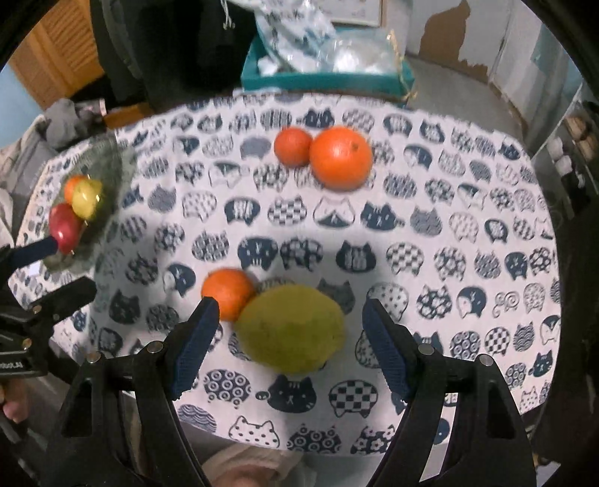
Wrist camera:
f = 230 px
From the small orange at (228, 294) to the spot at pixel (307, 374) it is 3.7 inches.
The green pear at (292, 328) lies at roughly 5.5 inches from the camera.
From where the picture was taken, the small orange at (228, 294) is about 6.9 inches away.
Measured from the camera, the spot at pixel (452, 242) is 8.2 inches away.
